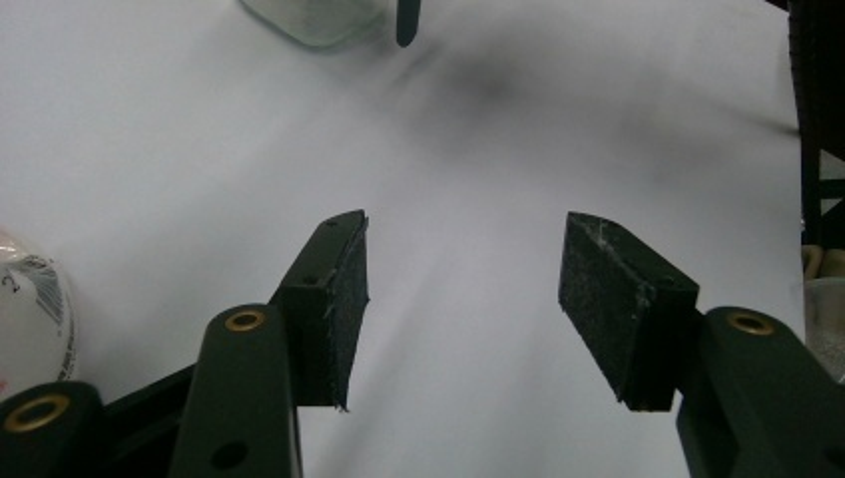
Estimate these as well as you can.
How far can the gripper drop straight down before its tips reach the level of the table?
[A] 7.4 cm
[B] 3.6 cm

[A] 7.4 cm

